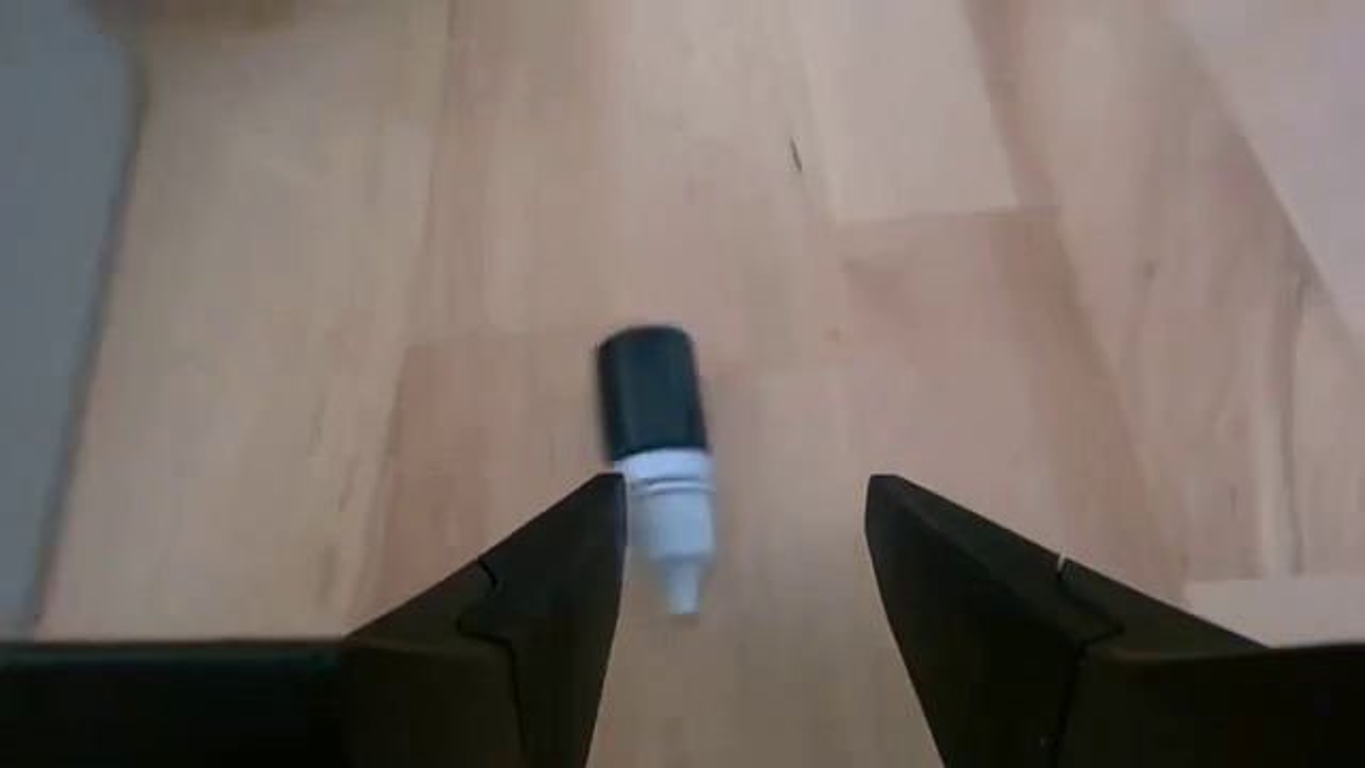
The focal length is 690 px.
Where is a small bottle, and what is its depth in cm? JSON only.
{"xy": [647, 361], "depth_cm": 12.3}
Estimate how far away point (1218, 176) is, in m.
0.149
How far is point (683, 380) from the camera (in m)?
0.123
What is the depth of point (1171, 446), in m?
0.126
